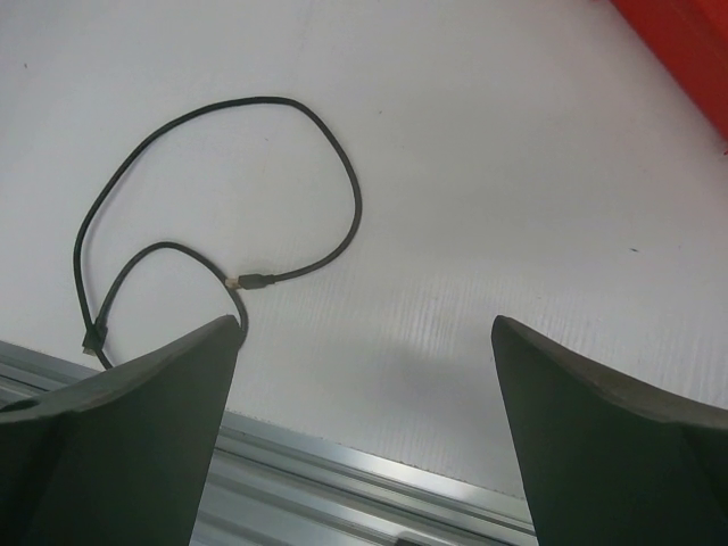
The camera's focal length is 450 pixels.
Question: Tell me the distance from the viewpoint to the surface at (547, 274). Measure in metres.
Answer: ~0.311 metres

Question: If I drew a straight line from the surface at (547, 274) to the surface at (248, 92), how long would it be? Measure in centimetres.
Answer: ~29.0 centimetres

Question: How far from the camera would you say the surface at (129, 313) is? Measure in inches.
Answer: ~15.1 inches

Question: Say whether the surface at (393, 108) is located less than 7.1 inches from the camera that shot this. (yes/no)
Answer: no

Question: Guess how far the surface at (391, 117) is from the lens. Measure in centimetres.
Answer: ~35.2 centimetres

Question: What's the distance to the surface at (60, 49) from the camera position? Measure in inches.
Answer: ~17.3 inches

